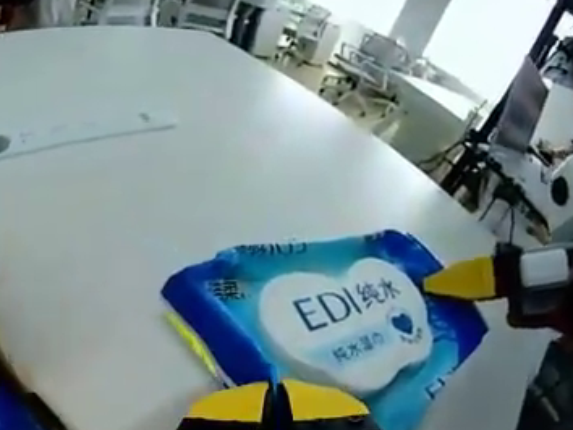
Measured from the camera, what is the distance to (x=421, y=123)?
203.9cm

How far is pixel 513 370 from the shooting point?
32.6cm

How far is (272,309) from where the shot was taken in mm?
142

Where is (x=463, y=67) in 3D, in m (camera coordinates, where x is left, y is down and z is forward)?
(-2.396, -2.028, 3.891)

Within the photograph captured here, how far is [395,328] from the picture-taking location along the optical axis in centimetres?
16.5

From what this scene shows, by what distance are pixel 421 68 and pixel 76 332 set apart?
4594 mm

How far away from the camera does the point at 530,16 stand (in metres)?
3.102

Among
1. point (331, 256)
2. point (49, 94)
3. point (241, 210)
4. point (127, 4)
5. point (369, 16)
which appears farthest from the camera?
point (369, 16)

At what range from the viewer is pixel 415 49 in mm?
4180

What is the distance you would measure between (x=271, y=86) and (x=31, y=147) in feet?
1.766

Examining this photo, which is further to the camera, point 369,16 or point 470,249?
point 369,16

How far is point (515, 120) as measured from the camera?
0.656 meters

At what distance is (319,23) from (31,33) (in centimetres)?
415.1

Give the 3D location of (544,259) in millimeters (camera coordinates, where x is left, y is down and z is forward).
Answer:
(-160, 25, 167)

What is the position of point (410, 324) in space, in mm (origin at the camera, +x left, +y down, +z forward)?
(-68, 59, 173)

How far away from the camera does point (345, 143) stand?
2.071ft

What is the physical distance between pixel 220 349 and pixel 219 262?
3.9 centimetres

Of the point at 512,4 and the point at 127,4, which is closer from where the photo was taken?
the point at 127,4

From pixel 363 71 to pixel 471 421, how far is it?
4053 mm

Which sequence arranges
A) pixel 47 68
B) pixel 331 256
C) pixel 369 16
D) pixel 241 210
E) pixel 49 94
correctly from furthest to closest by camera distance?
pixel 369 16
pixel 47 68
pixel 49 94
pixel 241 210
pixel 331 256

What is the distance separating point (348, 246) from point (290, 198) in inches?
9.07

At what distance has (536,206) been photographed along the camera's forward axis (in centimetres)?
57.8

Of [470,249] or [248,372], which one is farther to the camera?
[470,249]
